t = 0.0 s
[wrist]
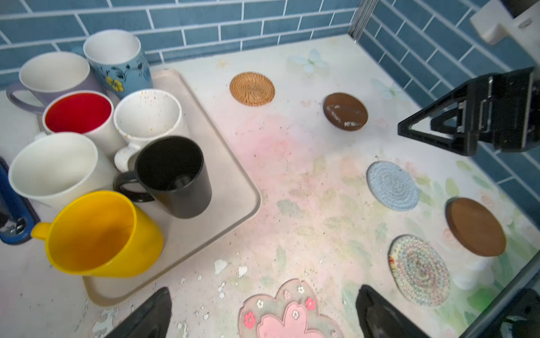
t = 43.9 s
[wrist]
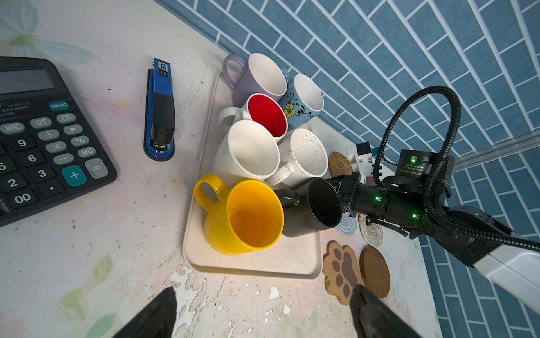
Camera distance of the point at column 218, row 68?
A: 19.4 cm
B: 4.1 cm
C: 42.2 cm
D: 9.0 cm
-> C
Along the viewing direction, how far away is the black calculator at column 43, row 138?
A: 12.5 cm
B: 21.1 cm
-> B
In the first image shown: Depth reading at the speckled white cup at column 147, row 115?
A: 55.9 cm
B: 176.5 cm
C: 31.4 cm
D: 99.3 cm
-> C
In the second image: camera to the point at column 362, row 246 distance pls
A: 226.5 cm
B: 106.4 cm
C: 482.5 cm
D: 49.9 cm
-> D
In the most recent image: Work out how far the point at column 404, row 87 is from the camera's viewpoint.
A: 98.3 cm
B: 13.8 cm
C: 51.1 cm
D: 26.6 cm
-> C
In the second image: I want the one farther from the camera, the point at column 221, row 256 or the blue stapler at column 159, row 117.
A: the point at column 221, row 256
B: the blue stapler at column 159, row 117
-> A
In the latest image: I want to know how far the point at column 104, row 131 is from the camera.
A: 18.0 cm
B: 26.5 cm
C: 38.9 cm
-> B
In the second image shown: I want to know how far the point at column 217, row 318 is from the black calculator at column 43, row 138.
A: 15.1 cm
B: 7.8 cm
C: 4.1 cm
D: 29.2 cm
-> D
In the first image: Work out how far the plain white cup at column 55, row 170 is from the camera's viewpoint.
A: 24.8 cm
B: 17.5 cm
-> A
